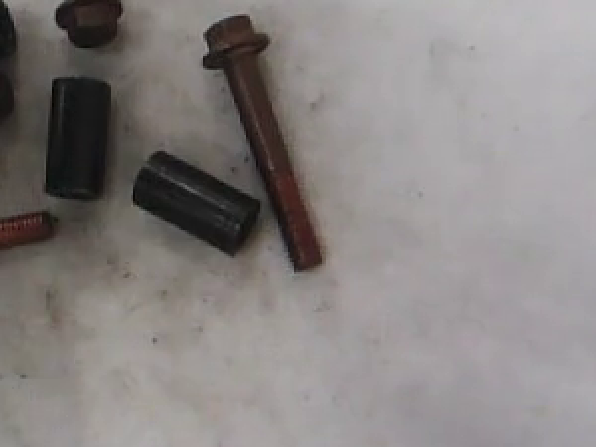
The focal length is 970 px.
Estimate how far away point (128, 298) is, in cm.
29.4
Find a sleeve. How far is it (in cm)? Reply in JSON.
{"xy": [195, 201], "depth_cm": 27.6}
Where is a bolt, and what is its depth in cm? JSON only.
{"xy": [259, 138], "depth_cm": 27.8}
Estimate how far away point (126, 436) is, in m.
0.29
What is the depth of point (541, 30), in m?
0.27
